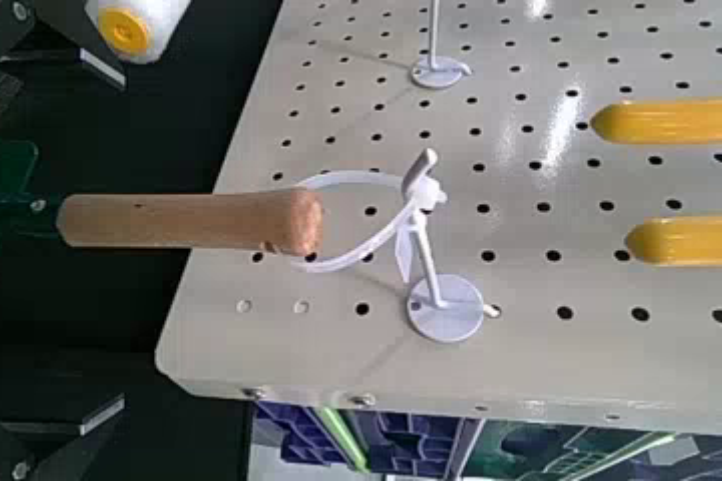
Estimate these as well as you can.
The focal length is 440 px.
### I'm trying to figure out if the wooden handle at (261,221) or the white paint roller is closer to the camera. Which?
The wooden handle

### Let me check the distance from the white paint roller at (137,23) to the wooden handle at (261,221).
7.0 inches

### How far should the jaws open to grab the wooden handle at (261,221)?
0.6 inches

